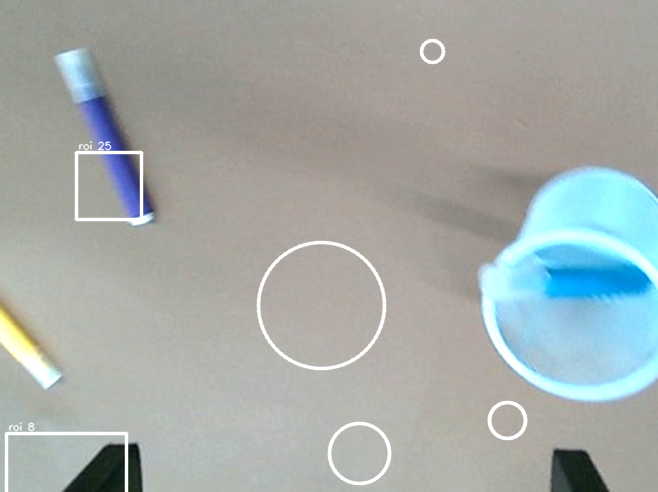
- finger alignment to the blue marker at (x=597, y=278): right by 11.6cm and up by 0.2cm
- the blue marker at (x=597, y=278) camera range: 36.4cm
